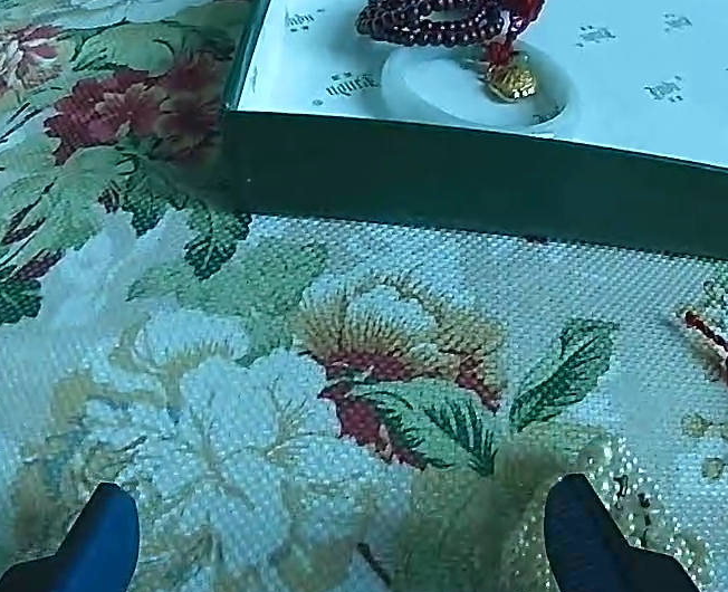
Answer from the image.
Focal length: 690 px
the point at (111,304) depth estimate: 171 mm.
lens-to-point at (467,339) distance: 171 mm.
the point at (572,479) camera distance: 111 mm.
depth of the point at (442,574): 133 mm.
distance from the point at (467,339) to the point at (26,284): 120 mm.
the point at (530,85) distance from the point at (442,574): 170 mm.
